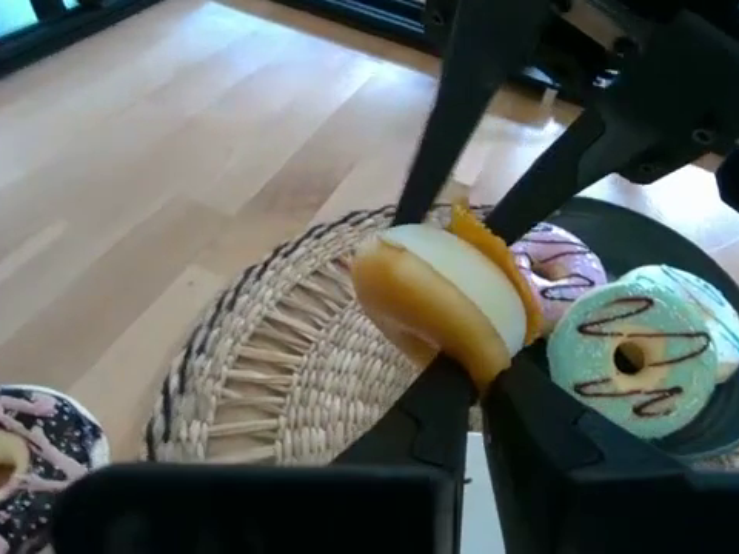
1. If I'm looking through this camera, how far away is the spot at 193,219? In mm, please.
approx. 352 millimetres
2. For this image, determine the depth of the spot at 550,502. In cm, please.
approx. 6.3 centimetres
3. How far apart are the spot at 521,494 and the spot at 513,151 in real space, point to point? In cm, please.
approx. 41.5 centimetres
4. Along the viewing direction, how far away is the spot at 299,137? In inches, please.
approx. 16.7 inches
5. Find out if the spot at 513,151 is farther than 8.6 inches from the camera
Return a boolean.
true
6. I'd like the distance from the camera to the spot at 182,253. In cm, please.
approx. 33.1 centimetres
